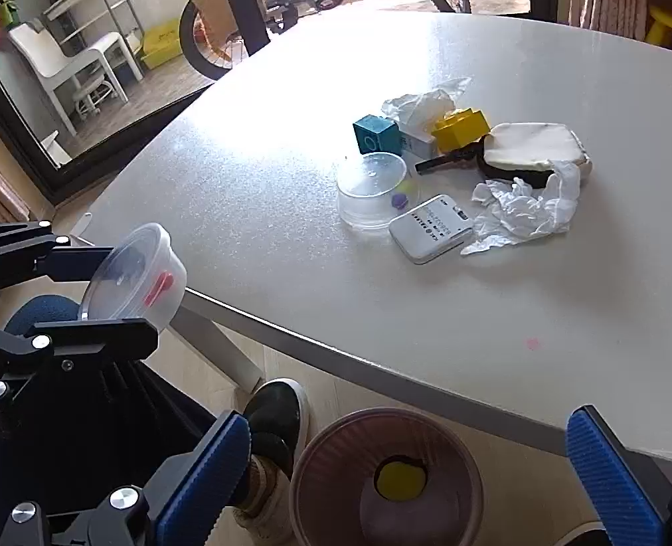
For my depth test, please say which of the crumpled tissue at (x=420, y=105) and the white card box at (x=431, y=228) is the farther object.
Farther: the crumpled tissue
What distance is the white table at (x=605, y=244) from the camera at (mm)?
It's about 216 mm away.
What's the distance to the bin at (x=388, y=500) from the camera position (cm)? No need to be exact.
Roughly 53 cm.
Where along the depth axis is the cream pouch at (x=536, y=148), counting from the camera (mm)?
Its depth is about 253 mm.
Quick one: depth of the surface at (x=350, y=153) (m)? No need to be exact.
It's roughly 0.34 m from the lens.
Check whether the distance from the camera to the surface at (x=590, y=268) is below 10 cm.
no
